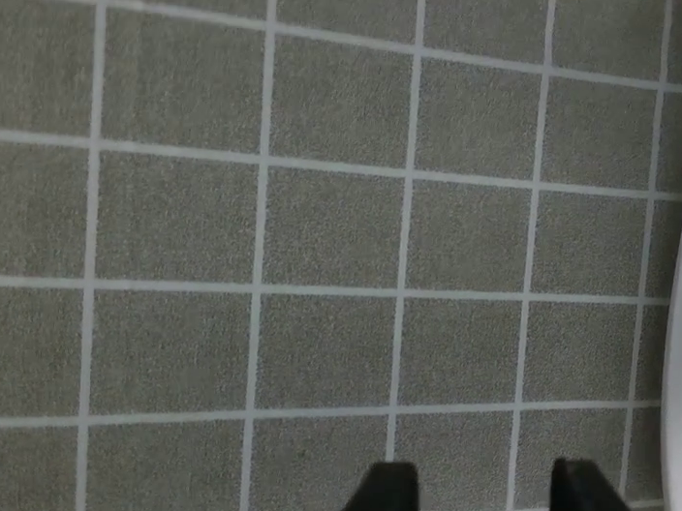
I need to know: is the point at x=97, y=502 over 20 inches from the camera? True or false?
Answer: false
the camera and the point at x=546, y=1 less than 6 inches apart? True or false?
Answer: false
Could you estimate how far the point at x=296, y=190 is from the camera, in inches?
Answer: 11.2
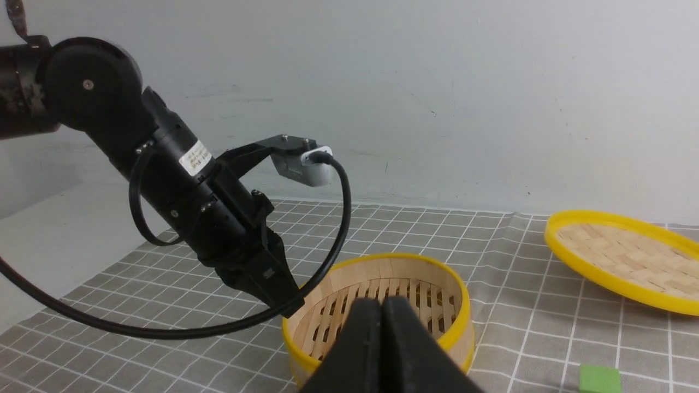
I need to know: is the point at x=94, y=154 over 79 inches from the camera? True or false?
Answer: false
the camera and the point at x=244, y=112 less than 70 inches apart? True or false?
Answer: true
Could you estimate how far the point at x=585, y=266 is from the camera, in inches?
Answer: 21.7
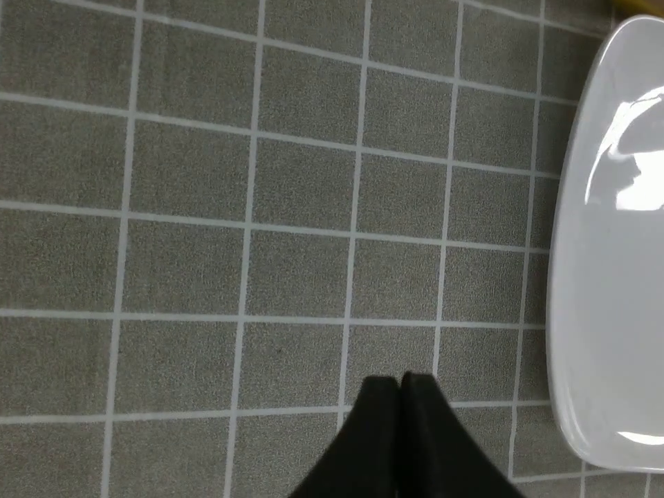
I need to know: is the point at x=299, y=270 over 5 inches from the camera? True or false?
Answer: true
the camera and the point at x=353, y=70 less than 15 inches apart? True or false?
Answer: true
Could you estimate how far the point at x=188, y=153 is from the camera, in inches?
Answer: 10.3
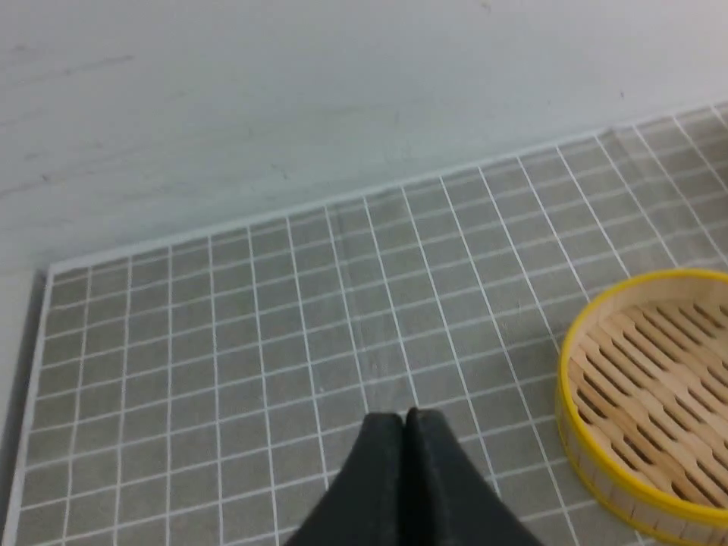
I need to know: is the point at x=591, y=208 over 14 inches from the camera? True or false?
Answer: true
the camera and the point at x=713, y=303 less than 20 inches apart? True or false?
Answer: false
Could you estimate how far the point at x=237, y=263 is from the camera, in inches?
Answer: 32.0
